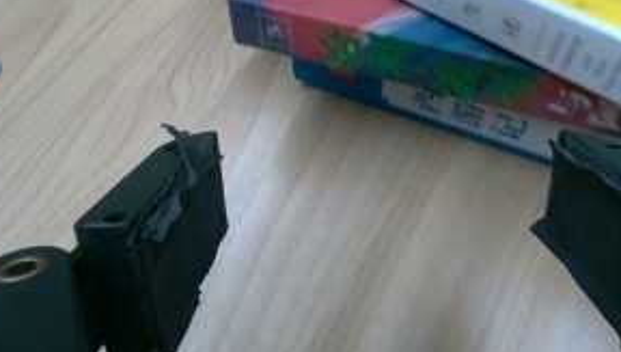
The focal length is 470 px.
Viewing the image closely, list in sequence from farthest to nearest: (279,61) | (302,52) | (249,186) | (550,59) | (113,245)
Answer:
1. (279,61)
2. (249,186)
3. (302,52)
4. (550,59)
5. (113,245)

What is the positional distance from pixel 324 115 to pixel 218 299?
0.072 metres

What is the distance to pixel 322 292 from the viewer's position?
138mm

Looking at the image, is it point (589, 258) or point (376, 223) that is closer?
point (589, 258)

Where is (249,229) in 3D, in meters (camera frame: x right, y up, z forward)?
(-0.019, -0.017, 0.151)

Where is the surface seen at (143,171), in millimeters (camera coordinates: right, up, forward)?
(-30, 1, 87)

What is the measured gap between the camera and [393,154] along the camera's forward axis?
158mm

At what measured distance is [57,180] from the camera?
0.170m

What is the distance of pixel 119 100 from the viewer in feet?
0.609

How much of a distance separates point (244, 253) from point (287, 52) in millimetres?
62

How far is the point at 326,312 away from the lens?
135 millimetres

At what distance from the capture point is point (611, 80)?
0.094 m

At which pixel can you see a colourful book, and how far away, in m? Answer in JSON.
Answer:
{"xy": [417, 65], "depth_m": 0.122}

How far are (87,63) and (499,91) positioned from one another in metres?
0.162

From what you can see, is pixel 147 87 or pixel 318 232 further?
pixel 147 87

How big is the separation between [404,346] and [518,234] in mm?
49

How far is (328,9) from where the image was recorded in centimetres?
12.6

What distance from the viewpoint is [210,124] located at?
0.174 metres
